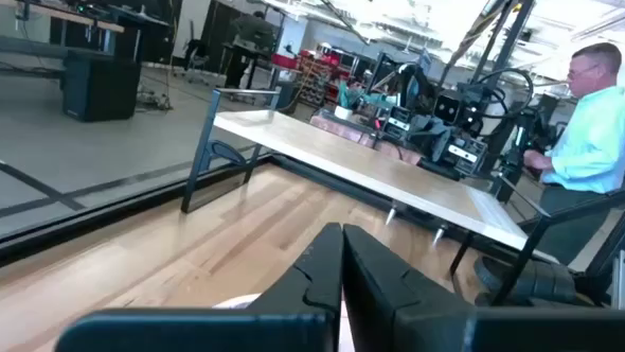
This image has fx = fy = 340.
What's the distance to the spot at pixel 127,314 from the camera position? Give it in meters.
Approximately 0.04 meters
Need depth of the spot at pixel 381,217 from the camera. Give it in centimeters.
Approximately 73 centimeters
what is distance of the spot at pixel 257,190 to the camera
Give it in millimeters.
Approximately 655 millimeters
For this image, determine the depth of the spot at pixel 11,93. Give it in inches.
Approximately 129 inches
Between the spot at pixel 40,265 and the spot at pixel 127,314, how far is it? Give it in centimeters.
Approximately 37 centimeters
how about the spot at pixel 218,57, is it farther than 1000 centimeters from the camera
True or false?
False
